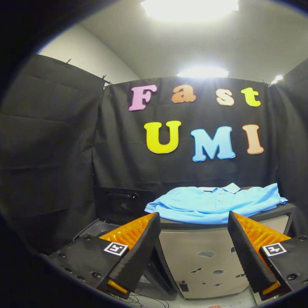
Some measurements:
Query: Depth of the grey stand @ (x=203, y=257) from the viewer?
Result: approx. 24.6 cm
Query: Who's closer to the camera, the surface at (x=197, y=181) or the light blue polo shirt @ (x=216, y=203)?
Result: the light blue polo shirt @ (x=216, y=203)
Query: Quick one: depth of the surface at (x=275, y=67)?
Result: approx. 143.5 cm
